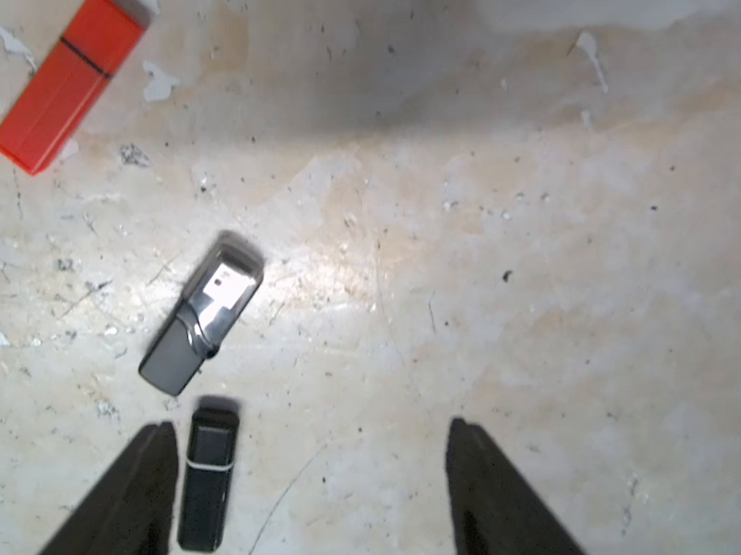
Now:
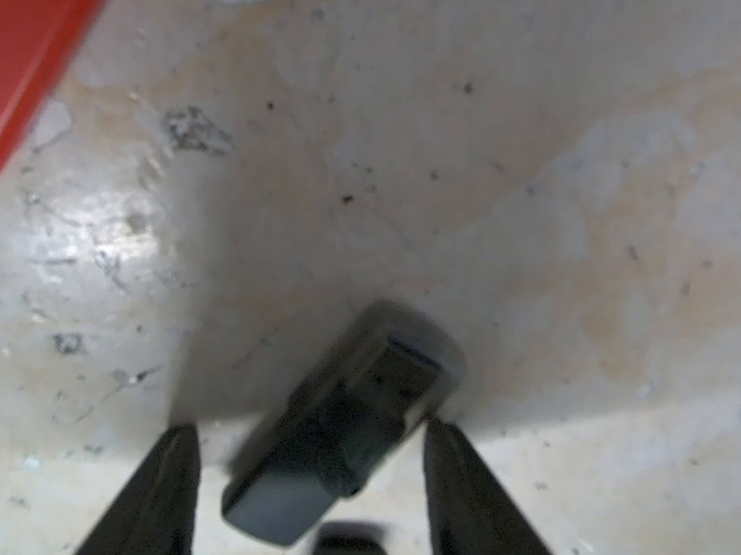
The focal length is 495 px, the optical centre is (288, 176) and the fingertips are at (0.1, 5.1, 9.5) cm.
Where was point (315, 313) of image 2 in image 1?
[190, 251]
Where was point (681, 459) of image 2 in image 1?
[407, 358]
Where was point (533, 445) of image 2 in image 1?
[318, 343]
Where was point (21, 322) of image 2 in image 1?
[42, 251]
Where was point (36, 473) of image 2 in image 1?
[37, 349]
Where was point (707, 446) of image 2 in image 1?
[420, 349]
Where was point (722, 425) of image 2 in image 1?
[424, 334]
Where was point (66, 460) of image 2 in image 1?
[55, 341]
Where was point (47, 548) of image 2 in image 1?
[36, 408]
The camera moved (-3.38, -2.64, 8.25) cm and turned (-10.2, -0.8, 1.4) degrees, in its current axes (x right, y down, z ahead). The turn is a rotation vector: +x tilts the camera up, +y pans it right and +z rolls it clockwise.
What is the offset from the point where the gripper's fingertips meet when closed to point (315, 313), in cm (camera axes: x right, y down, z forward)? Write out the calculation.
Match in image 1: (190, 251)
Lens distortion: small
With the camera's turn undone = (190, 251) rotated by (10.2, 0.8, -1.4) degrees = (199, 164)
Shift in y = 164 - 313 = -149 px
Pixels from centre = 164 - 176 = -12 px
Depth = (focal length × move down - pixels from centre × move ahead) / shift = (495 × (-2.64) - (-12) × 8.25) / (-149) = (-1306.8 - (-99)) / (-149) = -1207.8 / (-149) = 8.1 cm
Right of the camera ≈ 0.4 cm
Down from the camera ≈ 2.1 cm
From the fingertips = (right, down, depth) - fingertips = (0.4, 2.1, 8.1) - (0.1, 5.1, 9.5) = (0.3, -3.0, -1.4) cm
Between the fingers? no
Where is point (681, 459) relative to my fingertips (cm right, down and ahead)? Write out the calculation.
Match in image 1: (407, 358)
Lens distortion: small
With the camera's turn undone = (407, 358) rotated by (10.2, 0.8, -1.4) degrees = (412, 261)
Shift in x = 412 - 681 = -269 px
Pixels from centre = 412 - 288 = 124 px
Depth = (focal length × move right - pixels from centre × move ahead) / shift = (495 × (-3.38) - 124 × 8.25) / (-269) = (-1673.1 - 1023) / (-269) = -2696.1 / (-269) = 10.0 cm
Right of the camera ≈ 7.9 cm
Down from the camera ≈ 5.4 cm
From the fingertips = (right, down, depth) - fingertips = (7.9, 5.4, 10.0) - (0.1, 5.1, 9.5) = (7.8, 0.3, 0.5) cm
Between the fingers? no
